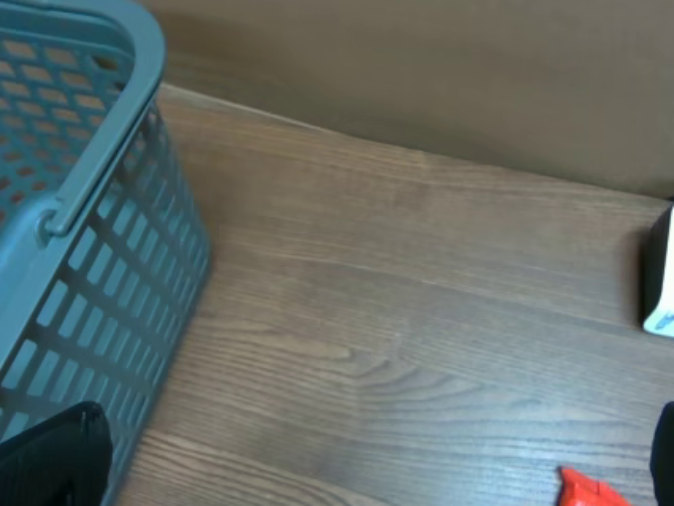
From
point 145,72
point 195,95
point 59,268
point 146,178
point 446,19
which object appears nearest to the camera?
point 59,268

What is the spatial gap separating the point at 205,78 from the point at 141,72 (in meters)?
0.375

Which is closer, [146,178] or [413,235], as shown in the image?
[146,178]

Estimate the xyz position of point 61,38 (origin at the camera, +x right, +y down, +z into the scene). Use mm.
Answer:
(-197, -154, 380)

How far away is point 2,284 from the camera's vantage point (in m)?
0.581

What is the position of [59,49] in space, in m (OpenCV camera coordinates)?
(-0.204, -0.150, 0.392)

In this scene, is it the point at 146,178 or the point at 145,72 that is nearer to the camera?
the point at 145,72

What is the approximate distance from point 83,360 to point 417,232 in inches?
13.75

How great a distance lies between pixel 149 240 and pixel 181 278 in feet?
0.291

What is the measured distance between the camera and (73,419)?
8.8 centimetres

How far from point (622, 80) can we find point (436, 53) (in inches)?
6.90

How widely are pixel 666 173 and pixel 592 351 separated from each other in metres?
0.214

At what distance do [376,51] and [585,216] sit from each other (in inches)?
11.55

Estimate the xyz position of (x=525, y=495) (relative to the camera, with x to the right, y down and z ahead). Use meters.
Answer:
(0.168, 0.216, 0.446)

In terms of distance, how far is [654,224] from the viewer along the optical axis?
510mm

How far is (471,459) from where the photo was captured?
46.4 cm

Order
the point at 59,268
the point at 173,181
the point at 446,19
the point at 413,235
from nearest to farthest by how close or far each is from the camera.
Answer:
1. the point at 59,268
2. the point at 173,181
3. the point at 446,19
4. the point at 413,235

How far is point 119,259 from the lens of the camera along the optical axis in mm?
371

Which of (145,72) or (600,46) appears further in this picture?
(600,46)

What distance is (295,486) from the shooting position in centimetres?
46.9

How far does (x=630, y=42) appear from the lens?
416 millimetres

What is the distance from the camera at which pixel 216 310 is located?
551mm

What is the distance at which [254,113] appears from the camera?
0.665 meters
